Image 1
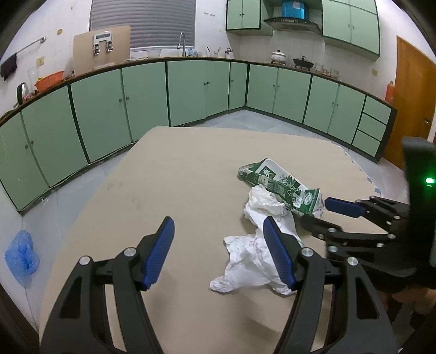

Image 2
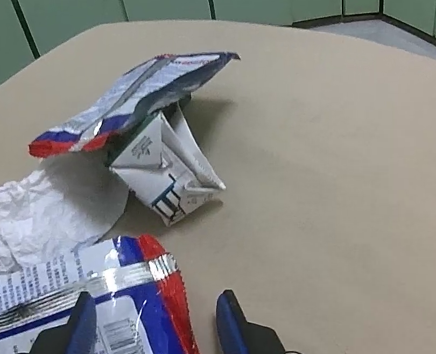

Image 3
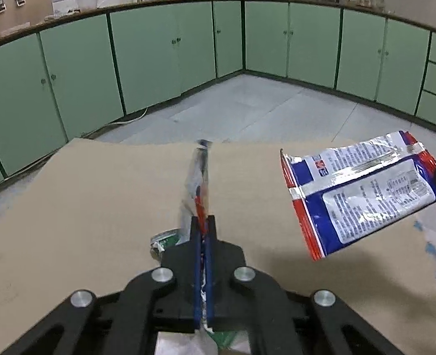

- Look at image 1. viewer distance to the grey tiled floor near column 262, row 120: 2.1 metres
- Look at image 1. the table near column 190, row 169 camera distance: 0.3 metres
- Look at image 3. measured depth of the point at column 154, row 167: 0.4 metres
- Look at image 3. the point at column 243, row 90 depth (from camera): 2.1 metres
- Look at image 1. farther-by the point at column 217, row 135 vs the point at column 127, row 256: 0.3 metres
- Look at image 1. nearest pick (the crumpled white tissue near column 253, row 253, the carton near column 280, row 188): The crumpled white tissue
